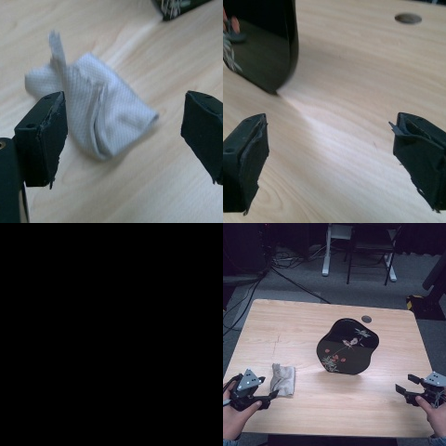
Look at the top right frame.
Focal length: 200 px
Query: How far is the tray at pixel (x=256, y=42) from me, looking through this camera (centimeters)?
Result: Close to 20.7 cm.
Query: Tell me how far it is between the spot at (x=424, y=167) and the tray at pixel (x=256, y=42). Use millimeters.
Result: ~197 mm
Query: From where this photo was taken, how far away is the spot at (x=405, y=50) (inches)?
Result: 12.8 in, roughly.
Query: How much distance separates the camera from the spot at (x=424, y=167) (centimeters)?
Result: Close to 8.1 cm.
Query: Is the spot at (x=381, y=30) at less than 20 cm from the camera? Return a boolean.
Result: false
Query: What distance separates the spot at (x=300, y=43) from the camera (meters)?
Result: That's 0.346 m.
